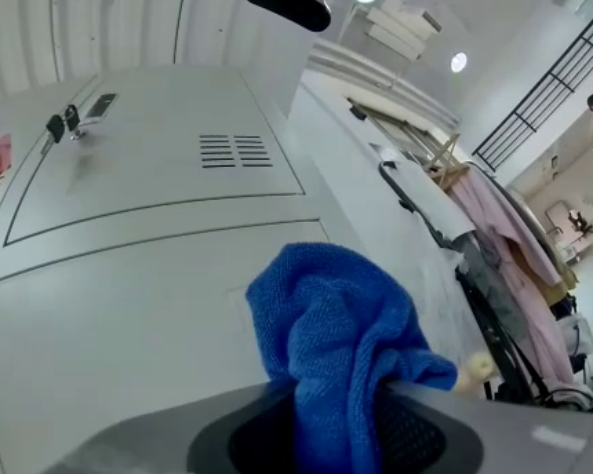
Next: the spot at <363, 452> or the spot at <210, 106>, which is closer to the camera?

the spot at <363, 452>

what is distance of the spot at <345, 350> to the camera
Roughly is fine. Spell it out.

eight centimetres

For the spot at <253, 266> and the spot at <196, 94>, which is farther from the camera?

the spot at <196, 94>

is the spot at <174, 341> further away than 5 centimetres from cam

yep

